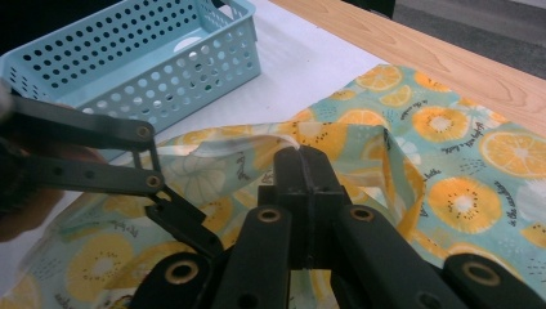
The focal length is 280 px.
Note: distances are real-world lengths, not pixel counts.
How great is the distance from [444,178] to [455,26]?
1454 millimetres

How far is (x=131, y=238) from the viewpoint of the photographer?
0.231 meters

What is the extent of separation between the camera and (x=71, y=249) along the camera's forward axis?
22.5 cm

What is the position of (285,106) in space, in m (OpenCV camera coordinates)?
(0.015, -0.055, 0.324)

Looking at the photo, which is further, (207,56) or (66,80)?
(66,80)

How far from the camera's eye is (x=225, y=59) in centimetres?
32.1

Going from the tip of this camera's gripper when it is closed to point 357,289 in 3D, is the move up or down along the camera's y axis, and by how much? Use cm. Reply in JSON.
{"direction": "down", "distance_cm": 2.4}

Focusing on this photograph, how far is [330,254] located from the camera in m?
0.081

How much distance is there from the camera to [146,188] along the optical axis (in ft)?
0.395

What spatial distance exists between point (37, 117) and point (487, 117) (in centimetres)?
31.5

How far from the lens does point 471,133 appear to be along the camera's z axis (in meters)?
0.242

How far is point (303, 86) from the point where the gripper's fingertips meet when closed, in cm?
24.3

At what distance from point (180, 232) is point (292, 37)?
0.361m

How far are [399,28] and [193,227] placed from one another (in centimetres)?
41.7

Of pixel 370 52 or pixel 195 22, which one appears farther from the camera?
pixel 195 22

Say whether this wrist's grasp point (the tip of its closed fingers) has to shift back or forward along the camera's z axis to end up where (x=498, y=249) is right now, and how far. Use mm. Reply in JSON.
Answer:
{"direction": "forward", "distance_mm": 82}

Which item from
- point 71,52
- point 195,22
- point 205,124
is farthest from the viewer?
point 195,22

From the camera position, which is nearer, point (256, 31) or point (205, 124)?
point (205, 124)

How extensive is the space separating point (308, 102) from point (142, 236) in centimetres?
21.6

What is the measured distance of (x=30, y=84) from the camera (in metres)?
0.379

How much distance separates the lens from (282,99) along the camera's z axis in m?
0.331

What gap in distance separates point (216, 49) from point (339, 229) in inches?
11.05

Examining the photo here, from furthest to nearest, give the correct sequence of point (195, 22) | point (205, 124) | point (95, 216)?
point (195, 22)
point (205, 124)
point (95, 216)

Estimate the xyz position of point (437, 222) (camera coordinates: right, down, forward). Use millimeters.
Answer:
(126, 52, 213)

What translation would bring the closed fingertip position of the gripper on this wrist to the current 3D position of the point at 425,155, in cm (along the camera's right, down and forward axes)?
(12.6, -0.6, 13.3)

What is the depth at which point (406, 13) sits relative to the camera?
1465 mm

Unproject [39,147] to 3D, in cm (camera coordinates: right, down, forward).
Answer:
(-9.6, -0.3, 11.4)
